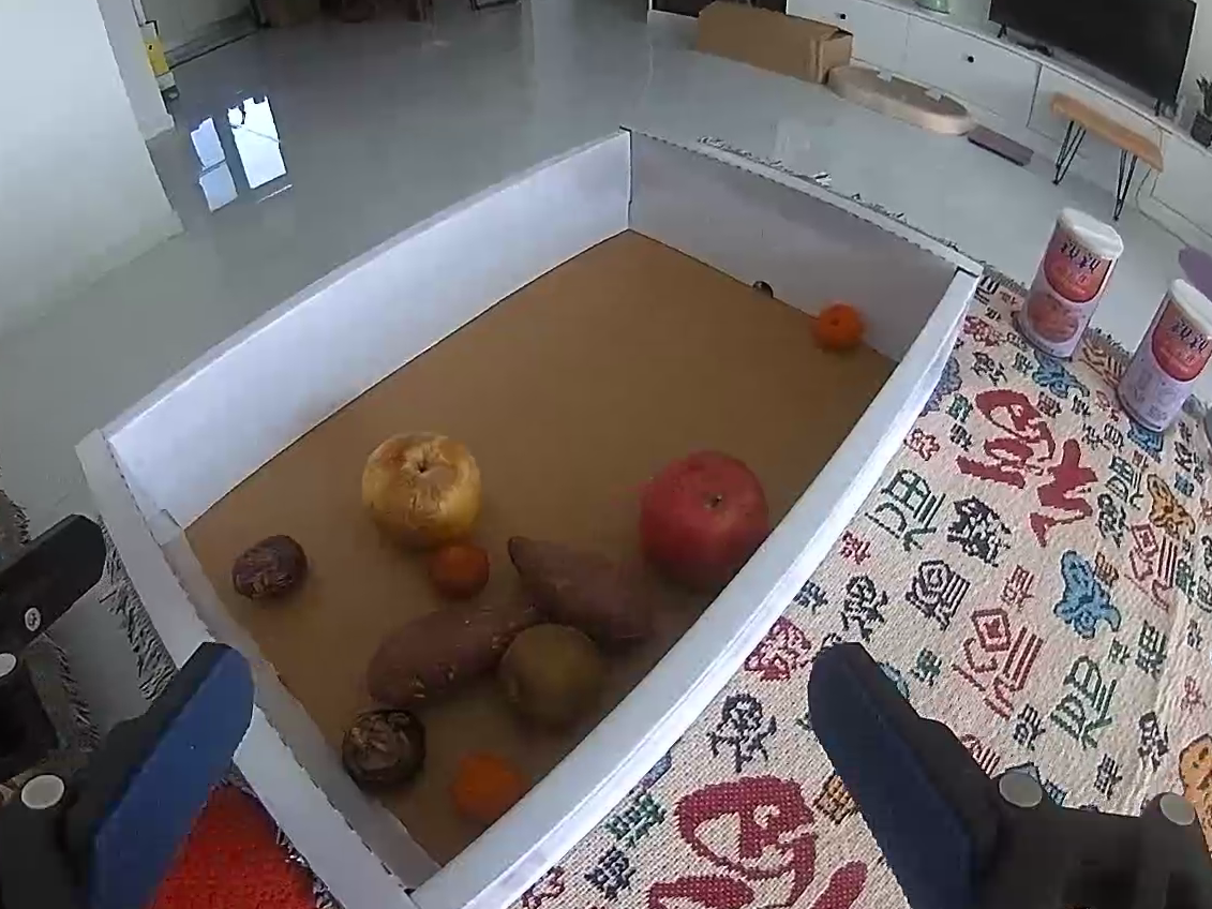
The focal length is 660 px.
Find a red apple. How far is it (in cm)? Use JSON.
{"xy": [702, 519], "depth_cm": 30.1}
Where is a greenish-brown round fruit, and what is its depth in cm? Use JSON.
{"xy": [552, 672], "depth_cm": 27.2}
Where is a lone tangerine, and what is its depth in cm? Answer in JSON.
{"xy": [839, 326], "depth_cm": 42.4}
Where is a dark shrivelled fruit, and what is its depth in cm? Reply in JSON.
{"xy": [384, 747], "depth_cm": 26.7}
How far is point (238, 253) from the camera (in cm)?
161.7
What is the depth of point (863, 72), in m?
2.12
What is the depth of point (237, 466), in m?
0.40
